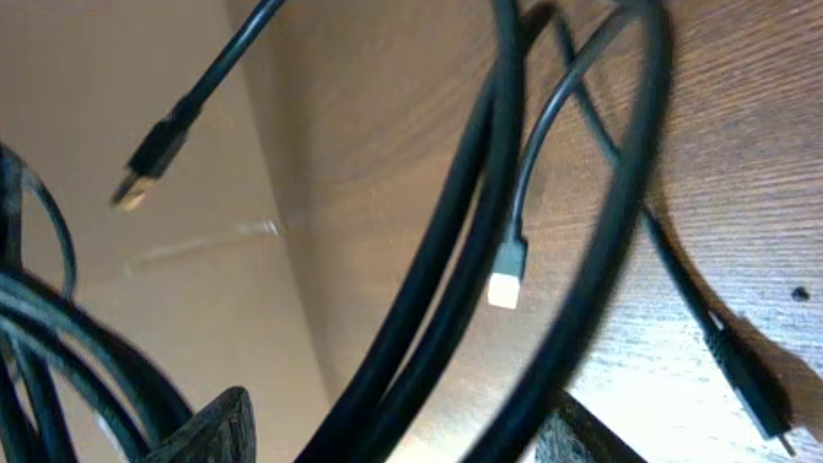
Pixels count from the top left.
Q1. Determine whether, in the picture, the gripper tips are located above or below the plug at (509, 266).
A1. The gripper tips appear below the plug at (509, 266) in the picture.

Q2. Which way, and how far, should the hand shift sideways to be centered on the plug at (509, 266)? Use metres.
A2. About 0.063 m right.

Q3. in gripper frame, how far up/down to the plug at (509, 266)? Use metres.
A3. It's 0.090 m down in the gripper's frame.

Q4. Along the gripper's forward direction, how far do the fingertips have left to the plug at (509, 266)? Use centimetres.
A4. Around 21.7 cm forward.

